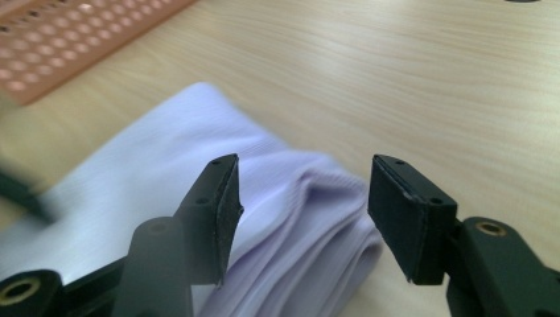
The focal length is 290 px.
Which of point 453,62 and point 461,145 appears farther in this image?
point 453,62

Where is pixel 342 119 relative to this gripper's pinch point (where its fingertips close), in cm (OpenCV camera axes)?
(3.9, -3.6, 10.5)

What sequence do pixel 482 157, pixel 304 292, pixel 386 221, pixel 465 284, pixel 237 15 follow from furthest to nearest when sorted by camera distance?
pixel 237 15 → pixel 482 157 → pixel 304 292 → pixel 386 221 → pixel 465 284

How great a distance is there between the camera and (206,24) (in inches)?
13.79

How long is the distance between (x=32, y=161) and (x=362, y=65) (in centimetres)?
30.6

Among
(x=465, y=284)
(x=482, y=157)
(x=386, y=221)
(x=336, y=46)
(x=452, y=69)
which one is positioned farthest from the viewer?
(x=336, y=46)

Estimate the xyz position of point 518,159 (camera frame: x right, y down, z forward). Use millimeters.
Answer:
(145, 1, 173)

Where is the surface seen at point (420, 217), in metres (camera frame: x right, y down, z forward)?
(0.035, 0.015, 0.071)

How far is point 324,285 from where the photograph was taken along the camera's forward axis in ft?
0.428

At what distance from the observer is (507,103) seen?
7.82 inches

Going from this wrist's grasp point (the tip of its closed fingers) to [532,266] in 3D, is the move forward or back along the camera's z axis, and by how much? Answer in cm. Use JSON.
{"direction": "back", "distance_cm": 5.8}

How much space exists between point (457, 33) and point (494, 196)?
0.541 feet

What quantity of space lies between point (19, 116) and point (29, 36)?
8.5 centimetres

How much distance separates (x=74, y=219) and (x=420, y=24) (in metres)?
0.319

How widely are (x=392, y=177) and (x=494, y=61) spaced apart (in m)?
0.211

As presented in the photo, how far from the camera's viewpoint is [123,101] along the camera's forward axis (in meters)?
0.285

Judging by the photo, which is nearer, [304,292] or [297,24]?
[304,292]

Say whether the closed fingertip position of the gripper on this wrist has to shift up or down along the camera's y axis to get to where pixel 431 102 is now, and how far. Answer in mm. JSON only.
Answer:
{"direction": "up", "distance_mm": 48}

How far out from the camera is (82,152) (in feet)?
0.819

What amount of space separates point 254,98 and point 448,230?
20.4 cm

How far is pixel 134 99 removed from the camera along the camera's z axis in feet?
0.928

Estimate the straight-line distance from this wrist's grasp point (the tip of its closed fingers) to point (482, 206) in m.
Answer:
0.117

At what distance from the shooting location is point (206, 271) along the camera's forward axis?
0.073m

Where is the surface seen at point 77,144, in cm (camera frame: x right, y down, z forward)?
(-18.3, -1.2, 25.7)

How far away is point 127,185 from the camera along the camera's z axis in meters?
0.170

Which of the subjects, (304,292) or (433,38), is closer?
(304,292)

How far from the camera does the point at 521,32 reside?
0.788 feet
